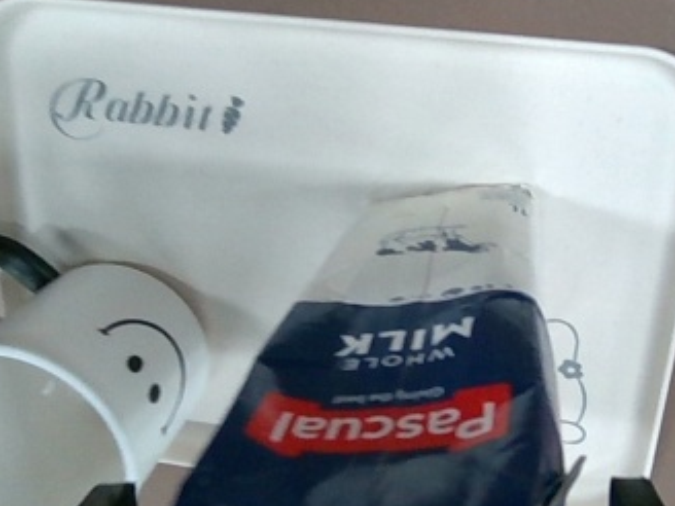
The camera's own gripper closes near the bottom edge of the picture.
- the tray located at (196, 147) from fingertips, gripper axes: 0.08 m to the left, 0.06 m up, 0.18 m forward
